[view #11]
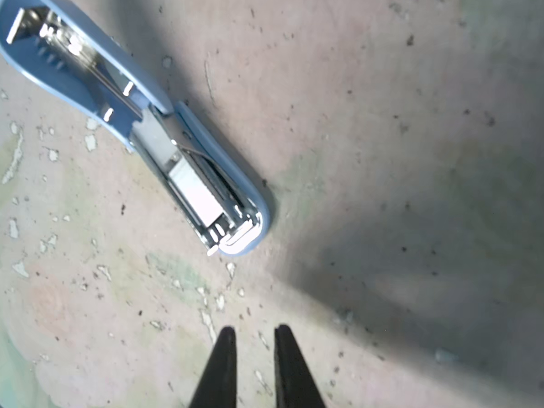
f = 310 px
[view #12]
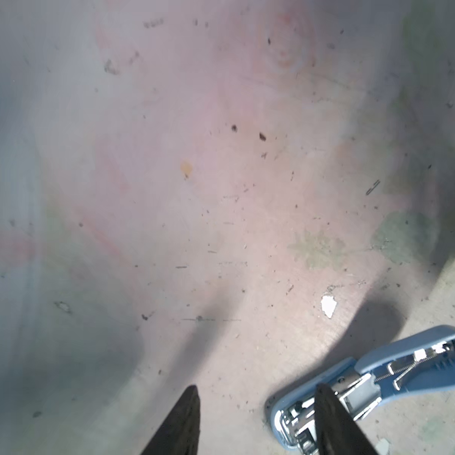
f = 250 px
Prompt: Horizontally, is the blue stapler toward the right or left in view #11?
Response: left

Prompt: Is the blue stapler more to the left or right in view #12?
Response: right

